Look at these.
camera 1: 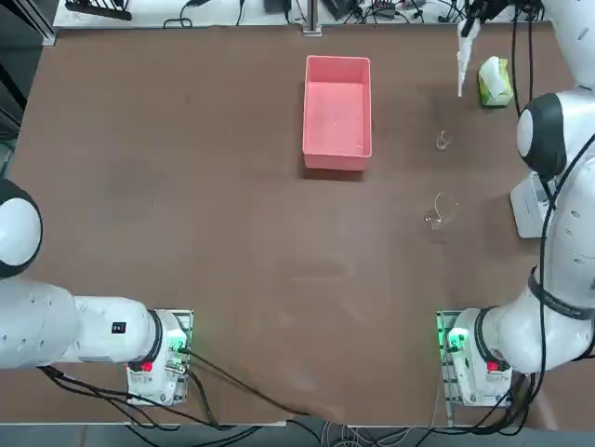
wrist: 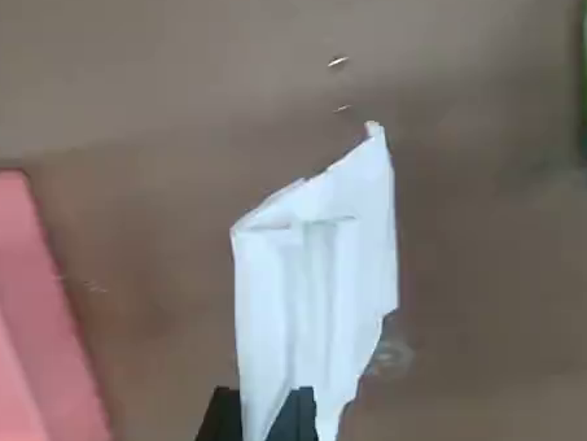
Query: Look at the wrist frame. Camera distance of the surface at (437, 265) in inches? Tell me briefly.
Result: Close to 17.2 inches.
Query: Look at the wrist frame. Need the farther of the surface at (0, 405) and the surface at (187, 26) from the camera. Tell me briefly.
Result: The surface at (0, 405) is deeper.
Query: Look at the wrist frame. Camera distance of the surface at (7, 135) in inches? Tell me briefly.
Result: About 17.8 inches from the camera.
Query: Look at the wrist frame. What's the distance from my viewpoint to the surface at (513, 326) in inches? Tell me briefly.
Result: About 17.4 inches from the camera.
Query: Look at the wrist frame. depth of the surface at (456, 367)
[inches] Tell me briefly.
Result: The surface at (456, 367) sits about 18.1 inches away.
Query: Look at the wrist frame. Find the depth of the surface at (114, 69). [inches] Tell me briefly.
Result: Roughly 16.7 inches.
